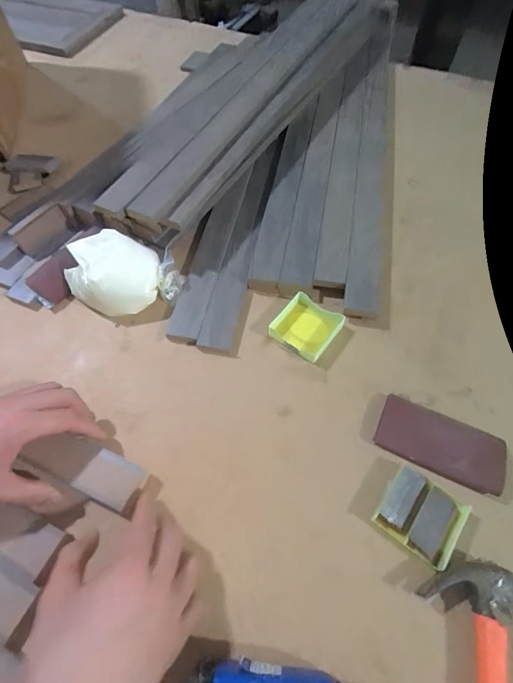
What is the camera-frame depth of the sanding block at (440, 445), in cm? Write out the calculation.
Opposite edges: (378, 420), (506, 473)
True size across the view ~ 13.4 cm
Size in the image = sqrt((506 - 378)**2 + (473 - 420)**2) = 139 px
Focal length ~ 350 px
Distance from the camera = focal length * true size / size in the image = 350 * 13.4 / 139 = 33.7 cm
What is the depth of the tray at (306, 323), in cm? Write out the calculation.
Opposite edges: (283, 309), (331, 342)
True size across the view ~ 6.9 cm
Size in the image = sqrt((331 - 283)**2 + (342 - 309)**2) = 58 px
Distance from the camera = focal length * true size / size in the image = 350 * 6.9 / 58 = 41.6 cm
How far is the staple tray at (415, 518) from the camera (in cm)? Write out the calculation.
Opposite edges: (385, 491), (458, 541)
True size across the view ~ 7.9 cm
Size in the image = sqrt((458 - 385)**2 + (541 - 491)**2) = 88 px
Distance from the camera = focal length * true size / size in the image = 350 * 7.9 / 88 = 31.4 cm
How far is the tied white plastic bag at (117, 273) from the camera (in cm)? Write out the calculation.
Opposite edges: (64, 276), (184, 276)
True size across the view ~ 14.8 cm
Size in the image = 184 - 64 = 120 px
Distance from the camera = focal length * true size / size in the image = 350 * 14.8 / 120 = 43.2 cm
